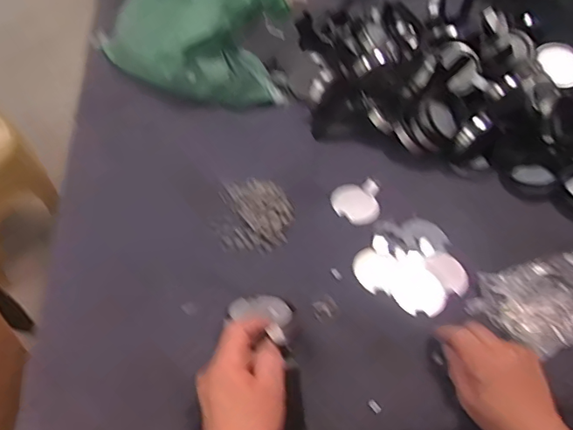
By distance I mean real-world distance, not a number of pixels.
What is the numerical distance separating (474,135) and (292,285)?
0.336 metres

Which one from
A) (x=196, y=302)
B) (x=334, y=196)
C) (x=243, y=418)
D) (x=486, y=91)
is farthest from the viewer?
(x=486, y=91)

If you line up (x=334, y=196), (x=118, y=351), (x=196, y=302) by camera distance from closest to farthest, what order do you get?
(x=118, y=351) → (x=196, y=302) → (x=334, y=196)

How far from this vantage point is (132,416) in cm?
45.7

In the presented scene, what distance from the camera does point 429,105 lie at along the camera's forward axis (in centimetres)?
67.9

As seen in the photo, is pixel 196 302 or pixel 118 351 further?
pixel 196 302

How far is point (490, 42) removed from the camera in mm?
779

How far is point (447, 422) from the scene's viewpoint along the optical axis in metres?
0.477

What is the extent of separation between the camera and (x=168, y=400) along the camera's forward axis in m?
0.466

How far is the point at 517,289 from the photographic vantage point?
57.0 cm

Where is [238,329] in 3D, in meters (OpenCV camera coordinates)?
(-0.040, 0.096, 0.439)

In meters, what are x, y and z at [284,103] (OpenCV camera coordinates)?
(-0.003, -0.165, 0.779)

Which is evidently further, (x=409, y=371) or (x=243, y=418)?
(x=409, y=371)

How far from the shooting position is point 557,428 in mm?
449

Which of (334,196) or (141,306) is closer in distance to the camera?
(141,306)

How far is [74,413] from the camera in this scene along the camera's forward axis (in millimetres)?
451

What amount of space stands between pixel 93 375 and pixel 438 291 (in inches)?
14.00

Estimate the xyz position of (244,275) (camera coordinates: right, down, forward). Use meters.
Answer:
(-0.045, 0.065, 0.562)

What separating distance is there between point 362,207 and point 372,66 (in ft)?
0.710

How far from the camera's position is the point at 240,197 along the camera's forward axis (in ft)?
2.087

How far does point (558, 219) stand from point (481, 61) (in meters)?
0.249

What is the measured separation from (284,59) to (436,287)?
45.1 cm

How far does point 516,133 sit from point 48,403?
66.2 cm
